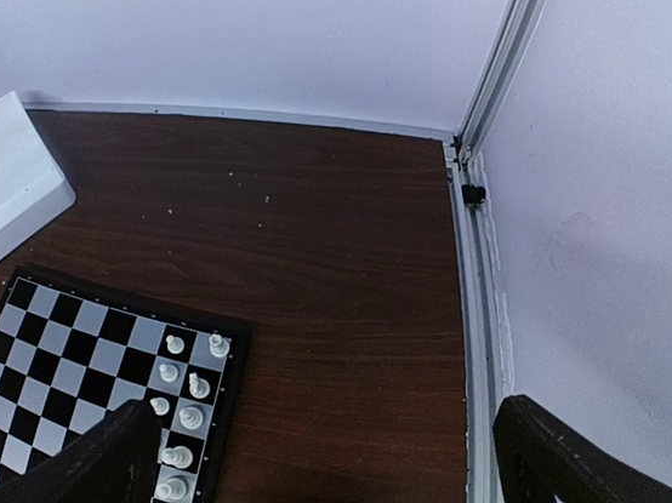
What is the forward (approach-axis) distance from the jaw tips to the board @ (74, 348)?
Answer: 7.3 inches ahead.
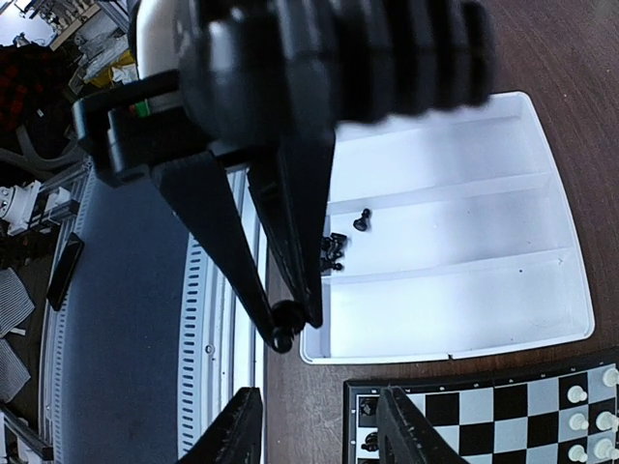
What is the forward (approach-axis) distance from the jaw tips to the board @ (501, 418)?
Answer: 3.1 inches ahead.
